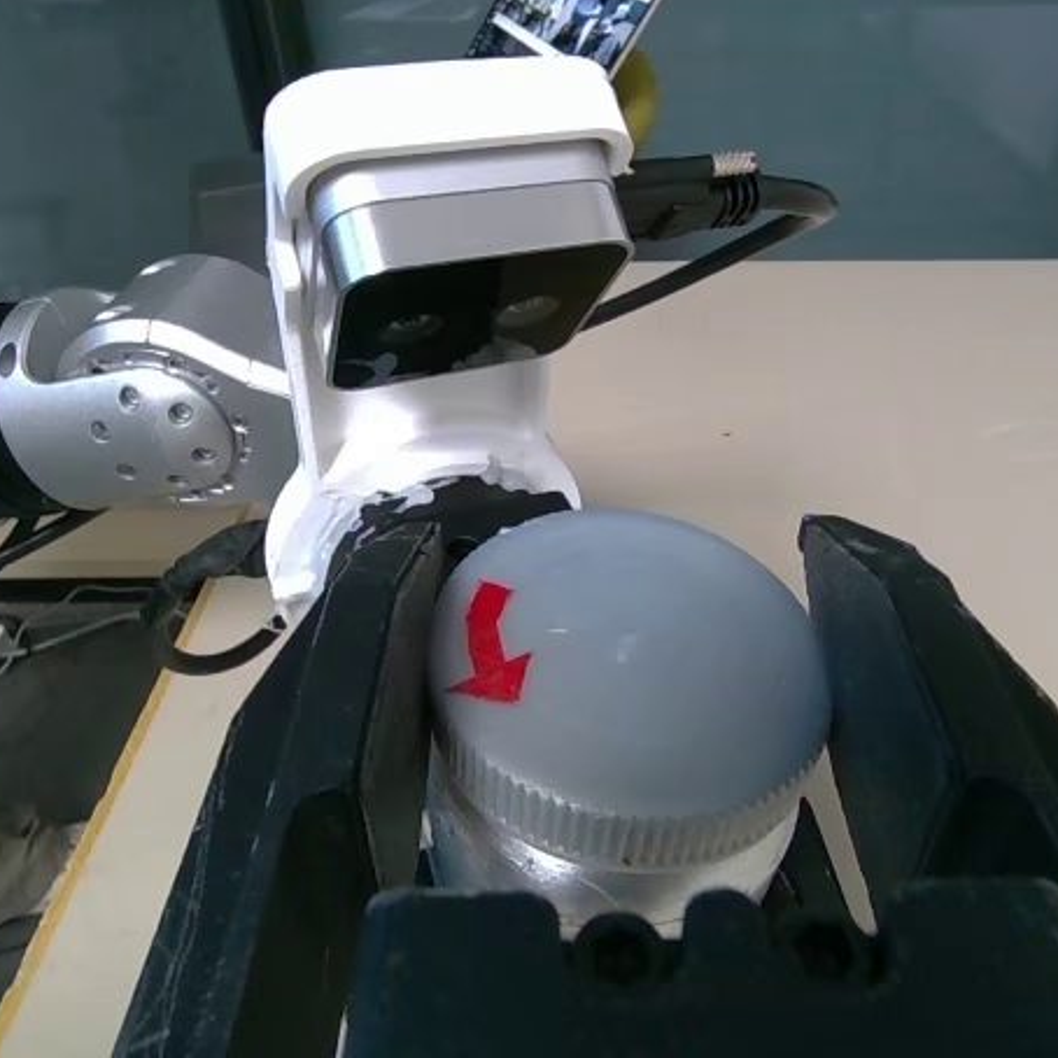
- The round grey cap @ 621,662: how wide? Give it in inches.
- About 1.8 in.
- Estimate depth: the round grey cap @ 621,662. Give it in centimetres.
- About 10.3 cm.
